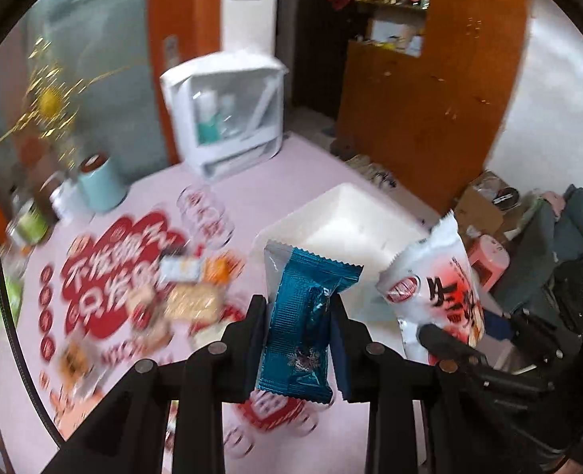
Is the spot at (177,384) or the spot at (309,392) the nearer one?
It looks like the spot at (177,384) is nearer.
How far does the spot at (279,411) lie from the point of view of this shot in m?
About 0.263m.
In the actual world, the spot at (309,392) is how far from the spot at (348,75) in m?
Straight line: 2.229m.
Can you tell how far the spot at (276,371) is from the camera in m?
It's about 0.098m away.
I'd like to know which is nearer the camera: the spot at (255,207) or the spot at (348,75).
the spot at (255,207)
